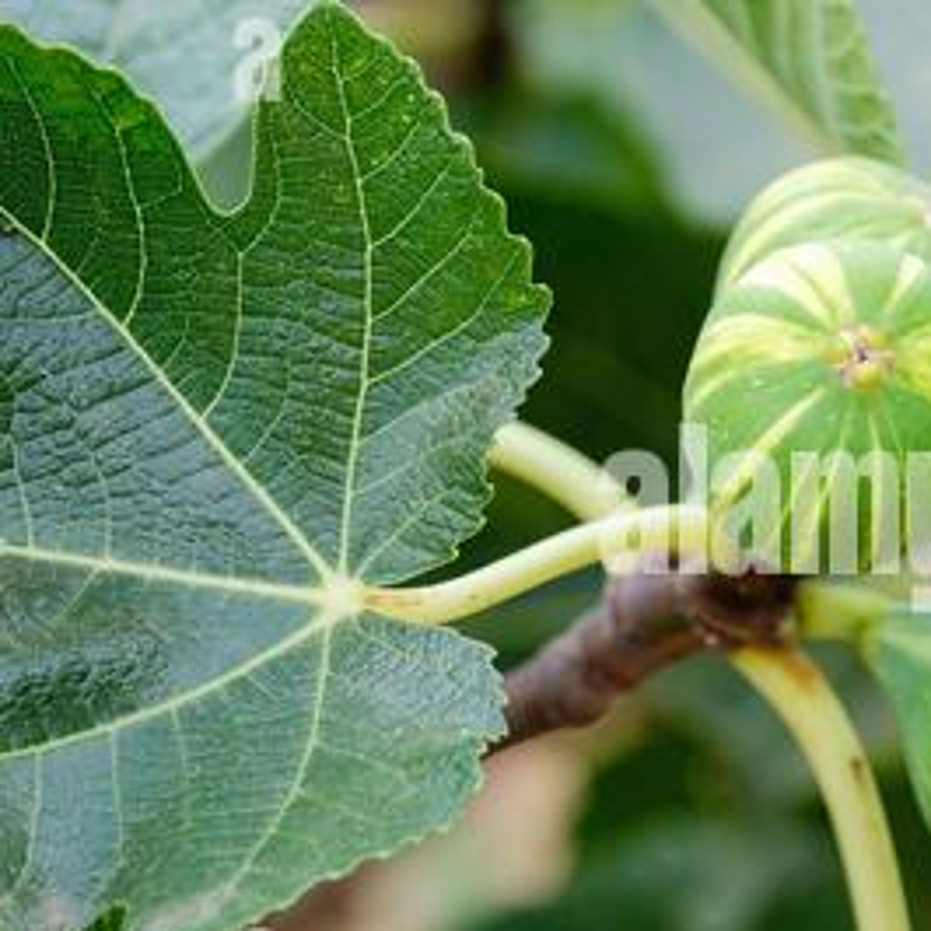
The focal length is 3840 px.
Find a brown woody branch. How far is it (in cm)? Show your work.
Location: (642, 642)
Edge pixels: (509, 705), (789, 579)
Apparent size = sqrt((789 - 509)^2 + (705 - 579)^2) = 307 px
Real size ≈ 3.8 cm
Depth = focal length * real size / apparent size = 3840 * 3.8 / 307 = 47.5 cm
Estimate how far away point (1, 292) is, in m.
0.440
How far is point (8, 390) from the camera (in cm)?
44.3
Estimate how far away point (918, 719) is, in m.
0.472
